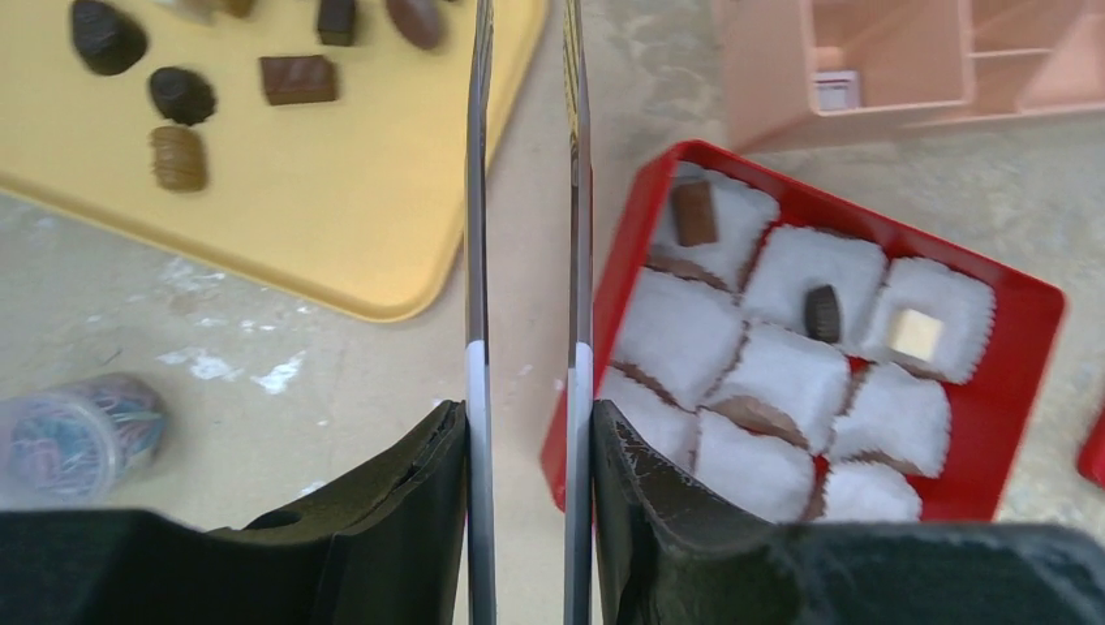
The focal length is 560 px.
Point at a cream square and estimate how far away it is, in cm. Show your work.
Position in the image: (918, 333)
Edge pixels: (906, 353), (923, 314)
Apparent size = sqrt((923 - 906)^2 + (353 - 314)^2) = 43 px
Physical size: about 2.7 cm
Distance from the camera = focal length * physical size / apparent size = 560 * 2.7 / 43 = 35.2 cm
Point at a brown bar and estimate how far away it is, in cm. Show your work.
Position in the image: (693, 212)
Edge pixels: (688, 184), (699, 243)
Apparent size = sqrt((699 - 688)^2 + (243 - 184)^2) = 60 px
Physical size: about 3.4 cm
Distance from the camera = focal length * physical size / apparent size = 560 * 3.4 / 60 = 31.7 cm
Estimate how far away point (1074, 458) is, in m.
0.395
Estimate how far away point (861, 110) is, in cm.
25.8
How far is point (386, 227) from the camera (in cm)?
30.9
